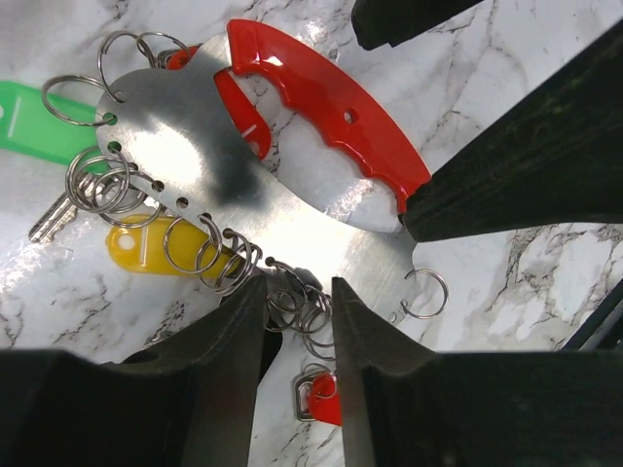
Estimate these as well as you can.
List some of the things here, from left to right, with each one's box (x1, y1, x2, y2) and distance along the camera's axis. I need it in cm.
- green key tag: [0, 82, 97, 165], 12.6 cm
- silver key: [28, 172, 98, 243], 13.5 cm
- metal key ring: [41, 74, 116, 127], 12.9 cm
- metal key ring: [65, 146, 130, 214], 13.2 cm
- metal key ring: [97, 30, 157, 103], 13.5 cm
- yellow key tag: [106, 214, 233, 279], 14.3 cm
- metal key ring: [163, 217, 223, 274], 14.4 cm
- red key tag: [165, 46, 272, 161], 15.3 cm
- metal key ring: [215, 228, 263, 296], 15.1 cm
- metal key ring: [265, 257, 309, 314], 15.5 cm
- metal key ring: [295, 285, 331, 336], 17.0 cm

